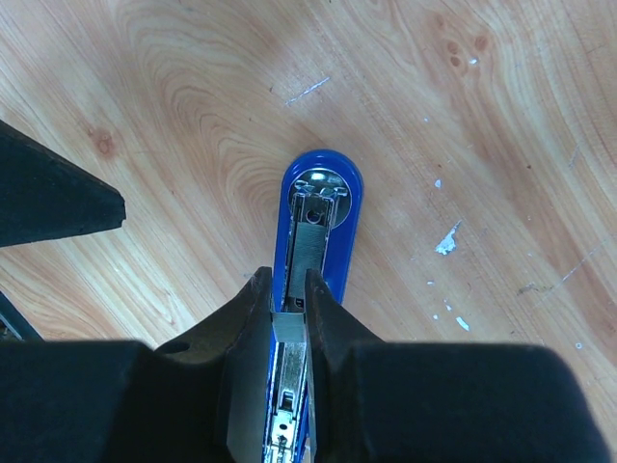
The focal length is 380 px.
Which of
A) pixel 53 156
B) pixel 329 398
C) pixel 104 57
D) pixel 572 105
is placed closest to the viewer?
pixel 329 398

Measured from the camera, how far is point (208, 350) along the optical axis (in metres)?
0.07

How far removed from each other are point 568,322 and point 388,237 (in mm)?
93

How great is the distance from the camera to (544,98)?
152 millimetres

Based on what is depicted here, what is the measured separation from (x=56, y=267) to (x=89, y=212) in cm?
11.4

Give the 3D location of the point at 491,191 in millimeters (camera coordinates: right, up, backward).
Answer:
(82, 17, -164)

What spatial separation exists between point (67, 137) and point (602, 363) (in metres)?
0.28

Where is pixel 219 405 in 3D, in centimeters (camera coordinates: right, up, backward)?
(-1.2, -2.5, -5.4)

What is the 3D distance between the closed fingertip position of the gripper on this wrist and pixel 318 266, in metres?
0.01

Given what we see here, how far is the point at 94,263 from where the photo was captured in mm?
205

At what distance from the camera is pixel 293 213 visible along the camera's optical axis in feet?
0.50

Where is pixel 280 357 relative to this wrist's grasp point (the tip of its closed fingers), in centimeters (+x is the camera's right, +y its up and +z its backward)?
(-0.5, -3.8, -2.0)

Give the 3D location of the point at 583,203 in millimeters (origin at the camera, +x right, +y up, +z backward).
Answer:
(120, 11, -160)

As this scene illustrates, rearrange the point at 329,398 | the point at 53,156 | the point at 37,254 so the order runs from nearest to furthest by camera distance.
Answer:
the point at 329,398 → the point at 53,156 → the point at 37,254

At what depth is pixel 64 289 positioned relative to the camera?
21.2cm

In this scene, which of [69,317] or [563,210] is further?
[69,317]

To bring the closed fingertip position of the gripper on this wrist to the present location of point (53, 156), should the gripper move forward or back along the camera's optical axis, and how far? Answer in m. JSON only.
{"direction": "back", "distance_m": 0.040}

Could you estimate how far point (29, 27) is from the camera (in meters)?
0.17

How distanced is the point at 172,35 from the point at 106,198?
0.09 meters

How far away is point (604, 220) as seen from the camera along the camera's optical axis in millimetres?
160

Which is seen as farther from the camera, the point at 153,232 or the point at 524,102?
the point at 153,232

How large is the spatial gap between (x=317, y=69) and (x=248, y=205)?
70mm

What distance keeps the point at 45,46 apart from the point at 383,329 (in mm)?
214

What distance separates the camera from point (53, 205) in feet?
0.37

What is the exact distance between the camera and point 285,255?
0.515ft

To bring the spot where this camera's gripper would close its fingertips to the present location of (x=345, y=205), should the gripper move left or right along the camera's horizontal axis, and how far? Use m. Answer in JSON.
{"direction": "right", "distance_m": 0.024}

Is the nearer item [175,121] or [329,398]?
[329,398]
